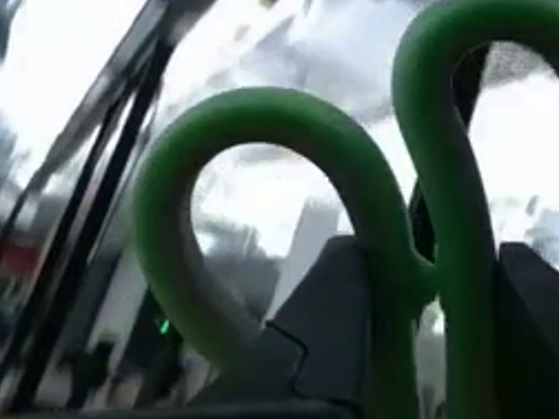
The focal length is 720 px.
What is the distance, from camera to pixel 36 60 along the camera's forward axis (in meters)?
4.126

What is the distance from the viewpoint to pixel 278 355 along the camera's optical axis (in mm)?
72

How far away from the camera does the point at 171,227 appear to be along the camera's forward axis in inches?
4.13

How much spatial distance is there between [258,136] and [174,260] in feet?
0.073

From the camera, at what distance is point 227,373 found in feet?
0.227

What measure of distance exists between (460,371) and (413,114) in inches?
1.37

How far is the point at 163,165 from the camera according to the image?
0.102 metres

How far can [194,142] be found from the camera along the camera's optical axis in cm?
10.0

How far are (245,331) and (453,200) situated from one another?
36mm

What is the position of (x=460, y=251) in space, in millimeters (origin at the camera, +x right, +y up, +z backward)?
(24, -6, -94)

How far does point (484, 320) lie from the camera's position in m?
0.094

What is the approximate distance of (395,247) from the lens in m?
0.097

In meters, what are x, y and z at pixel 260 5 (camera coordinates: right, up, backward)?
(-0.074, 0.859, -3.015)

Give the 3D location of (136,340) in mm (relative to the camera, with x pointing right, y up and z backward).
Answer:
(-537, -500, -2926)

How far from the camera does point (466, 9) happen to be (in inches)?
3.52

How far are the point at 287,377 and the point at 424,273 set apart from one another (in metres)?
0.035
